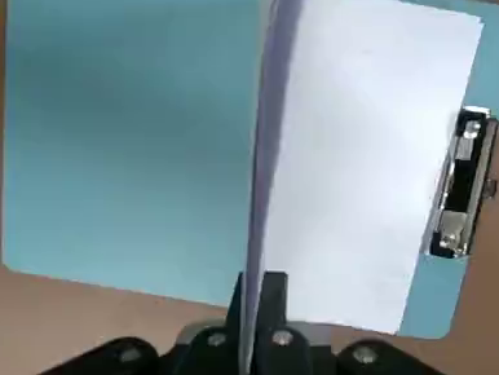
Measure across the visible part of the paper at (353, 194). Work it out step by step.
Actual size ≈ 21.2 cm
Opposite edges: (326, 323), (395, 1)
Size in pixels = √((395 - 326)² + (323 - 1)²) = 329 px
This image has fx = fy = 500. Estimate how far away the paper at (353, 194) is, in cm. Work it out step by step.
Distance from the camera = focal length · actual size / size in pixels = 500 · 21.2 / 329 = 32.2 cm
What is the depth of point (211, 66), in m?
0.306
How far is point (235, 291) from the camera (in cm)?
13.7
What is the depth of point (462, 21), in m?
0.294
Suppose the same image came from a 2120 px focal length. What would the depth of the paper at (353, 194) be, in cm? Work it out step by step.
Distance from the camera = focal length · actual size / size in pixels = 2120 · 21.2 / 329 = 136.6 cm
